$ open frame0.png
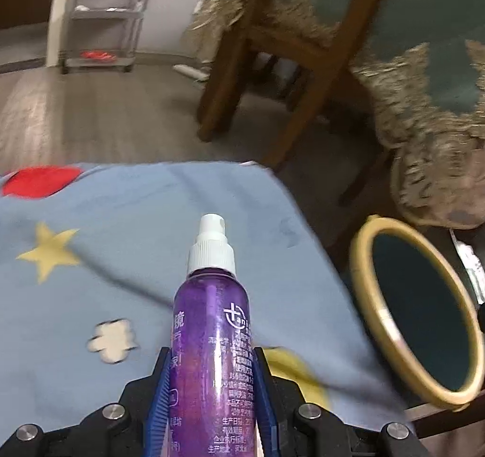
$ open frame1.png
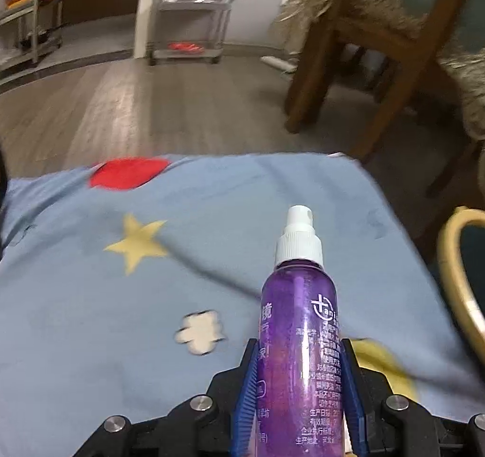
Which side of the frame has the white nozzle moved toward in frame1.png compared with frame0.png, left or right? Right.
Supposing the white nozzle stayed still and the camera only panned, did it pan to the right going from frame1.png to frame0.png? Yes.
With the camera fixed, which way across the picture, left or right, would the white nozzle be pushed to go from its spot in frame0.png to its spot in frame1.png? Right.
